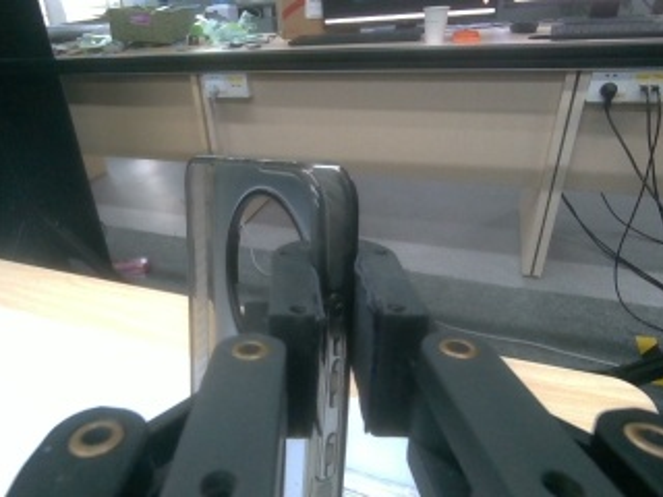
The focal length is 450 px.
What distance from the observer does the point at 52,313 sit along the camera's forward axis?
0.461m

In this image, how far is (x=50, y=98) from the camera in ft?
3.940

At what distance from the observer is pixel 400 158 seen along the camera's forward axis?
1.569 m

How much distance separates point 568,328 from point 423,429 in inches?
61.33

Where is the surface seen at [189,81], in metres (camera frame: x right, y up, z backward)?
(-0.512, 0.601, -1.578)

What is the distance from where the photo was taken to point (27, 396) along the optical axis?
34.3 centimetres

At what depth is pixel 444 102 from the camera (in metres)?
1.429

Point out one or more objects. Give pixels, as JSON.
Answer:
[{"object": "case", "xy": [266, 239]}]

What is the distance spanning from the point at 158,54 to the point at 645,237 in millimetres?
1891

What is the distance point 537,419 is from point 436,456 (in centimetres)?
1.8

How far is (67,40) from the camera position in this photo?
1.753m

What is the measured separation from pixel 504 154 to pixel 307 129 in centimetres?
65.1

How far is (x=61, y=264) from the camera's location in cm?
143.0

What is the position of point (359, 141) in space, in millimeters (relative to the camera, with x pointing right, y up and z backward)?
(92, 369, -1572)

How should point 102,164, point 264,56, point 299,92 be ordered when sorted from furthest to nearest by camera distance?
point 102,164, point 299,92, point 264,56

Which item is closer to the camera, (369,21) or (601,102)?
(601,102)

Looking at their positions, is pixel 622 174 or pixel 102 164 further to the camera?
pixel 102 164

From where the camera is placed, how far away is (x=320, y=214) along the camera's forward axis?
0.103m
